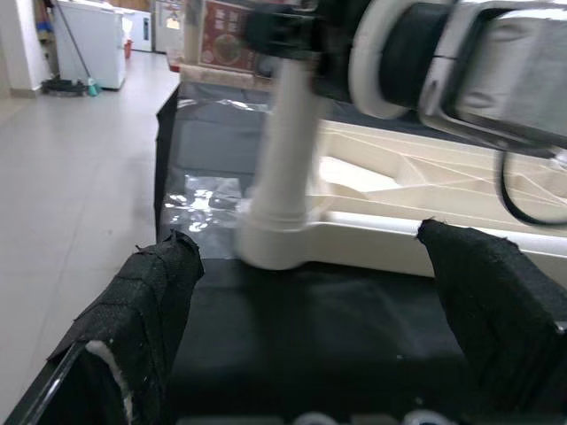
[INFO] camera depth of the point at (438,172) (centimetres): 40
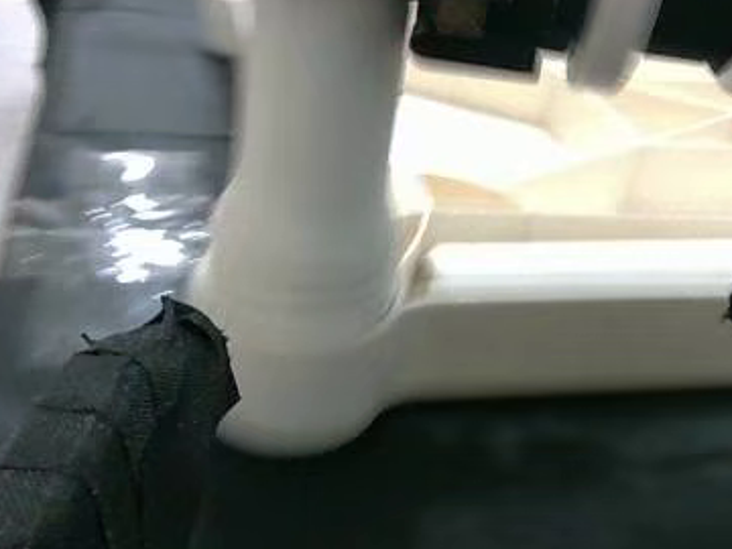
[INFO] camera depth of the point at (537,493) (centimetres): 22
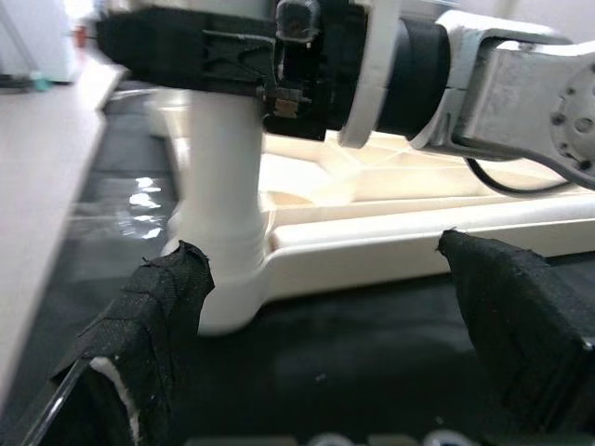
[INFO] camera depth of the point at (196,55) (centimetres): 13
